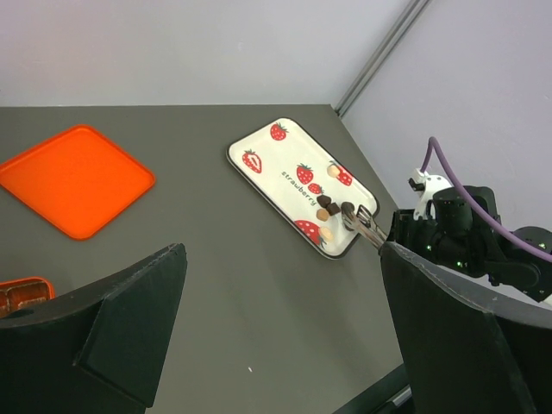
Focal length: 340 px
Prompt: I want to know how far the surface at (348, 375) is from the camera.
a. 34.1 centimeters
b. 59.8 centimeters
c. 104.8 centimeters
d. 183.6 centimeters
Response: b

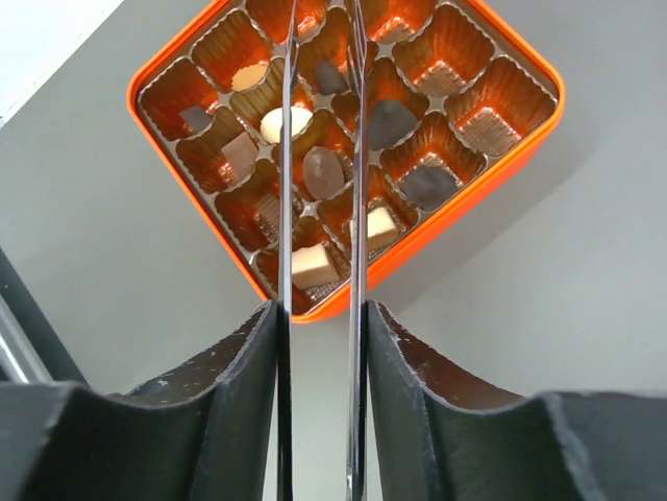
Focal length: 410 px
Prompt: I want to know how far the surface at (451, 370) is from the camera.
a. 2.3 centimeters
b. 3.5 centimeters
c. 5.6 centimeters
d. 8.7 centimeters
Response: d

